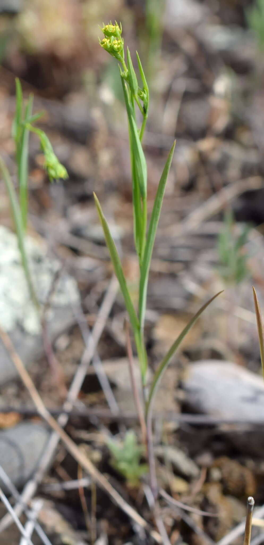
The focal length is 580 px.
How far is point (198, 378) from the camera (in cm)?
27.9
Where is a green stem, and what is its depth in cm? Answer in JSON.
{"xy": [24, 165], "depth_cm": 22.7}
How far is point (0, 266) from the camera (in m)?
0.314
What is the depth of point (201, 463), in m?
0.258
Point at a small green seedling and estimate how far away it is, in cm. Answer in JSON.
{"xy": [233, 252], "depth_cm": 28.7}
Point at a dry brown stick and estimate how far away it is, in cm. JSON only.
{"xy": [134, 386], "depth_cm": 22.1}
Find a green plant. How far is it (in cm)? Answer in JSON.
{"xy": [140, 211], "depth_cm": 18.4}
